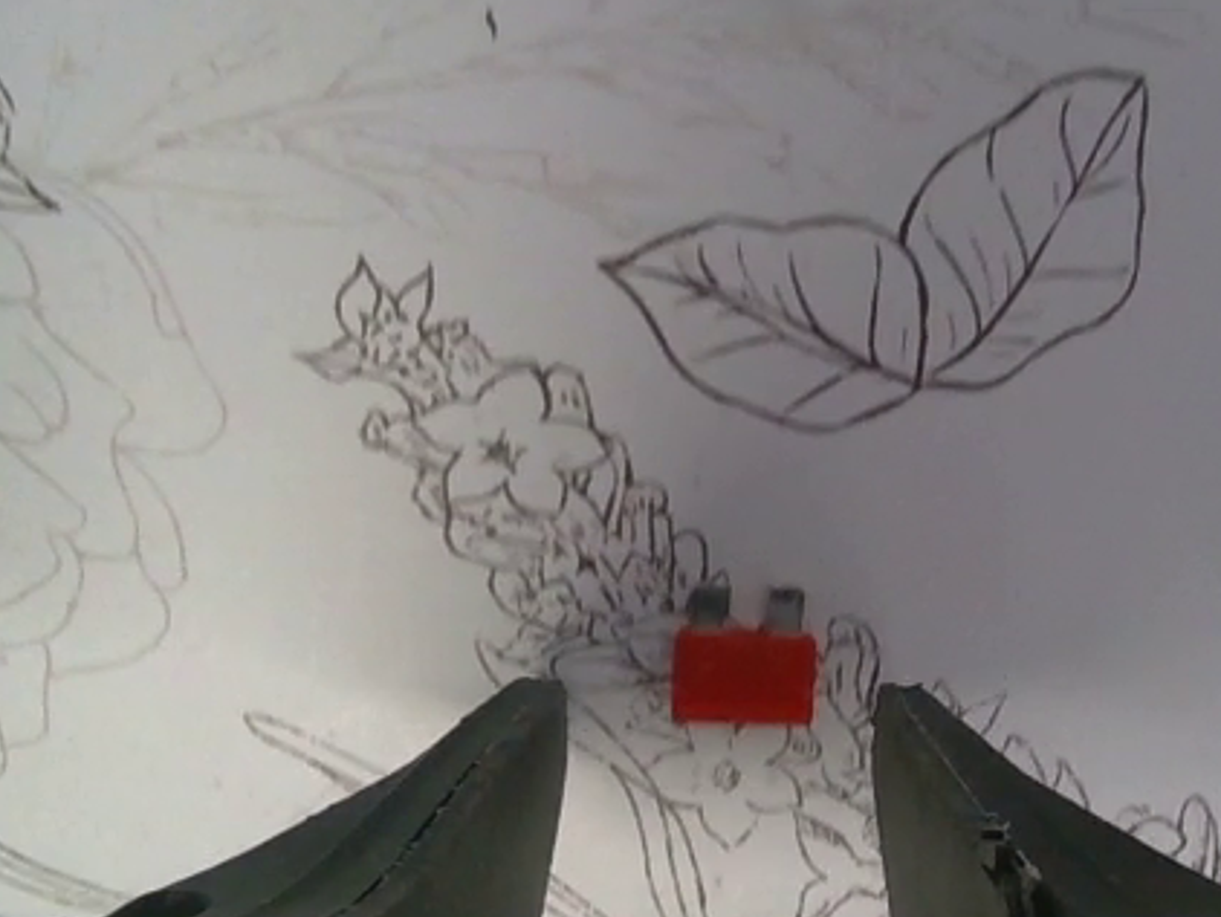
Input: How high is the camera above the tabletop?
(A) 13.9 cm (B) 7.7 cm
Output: (A) 13.9 cm
